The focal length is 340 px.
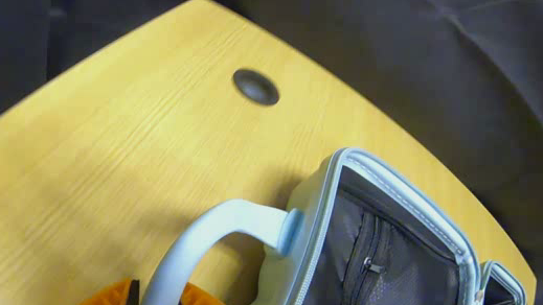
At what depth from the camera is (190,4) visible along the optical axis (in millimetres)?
387

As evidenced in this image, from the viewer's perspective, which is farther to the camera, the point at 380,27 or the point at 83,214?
the point at 380,27

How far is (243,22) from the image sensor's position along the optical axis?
0.415 m

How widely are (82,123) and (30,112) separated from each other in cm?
4.0

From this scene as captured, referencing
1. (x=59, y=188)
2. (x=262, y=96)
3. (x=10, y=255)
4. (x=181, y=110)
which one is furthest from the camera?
(x=262, y=96)

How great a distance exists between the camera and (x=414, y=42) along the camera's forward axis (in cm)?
38.6

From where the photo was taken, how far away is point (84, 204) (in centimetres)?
17.8

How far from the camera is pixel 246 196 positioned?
251mm

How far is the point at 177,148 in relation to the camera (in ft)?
0.791

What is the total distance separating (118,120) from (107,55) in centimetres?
8.6

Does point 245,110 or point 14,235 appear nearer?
point 14,235

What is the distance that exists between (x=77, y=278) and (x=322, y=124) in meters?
0.288

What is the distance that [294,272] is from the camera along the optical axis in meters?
0.165

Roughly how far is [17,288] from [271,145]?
234 millimetres

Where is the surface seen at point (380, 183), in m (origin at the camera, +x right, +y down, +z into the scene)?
(0.087, 0.027, 0.255)

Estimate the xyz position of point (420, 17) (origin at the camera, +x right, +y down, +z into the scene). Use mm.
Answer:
(201, -180, 360)

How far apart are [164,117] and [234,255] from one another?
0.430 ft

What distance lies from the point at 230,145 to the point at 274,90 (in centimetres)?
11.2

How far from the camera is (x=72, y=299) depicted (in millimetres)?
143

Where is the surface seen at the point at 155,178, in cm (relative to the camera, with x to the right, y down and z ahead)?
(-7.8, 2.0, 21.7)

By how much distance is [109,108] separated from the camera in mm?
229

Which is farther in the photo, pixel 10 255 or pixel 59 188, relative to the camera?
pixel 59 188

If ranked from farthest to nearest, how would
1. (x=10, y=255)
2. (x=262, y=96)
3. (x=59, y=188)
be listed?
(x=262, y=96), (x=59, y=188), (x=10, y=255)
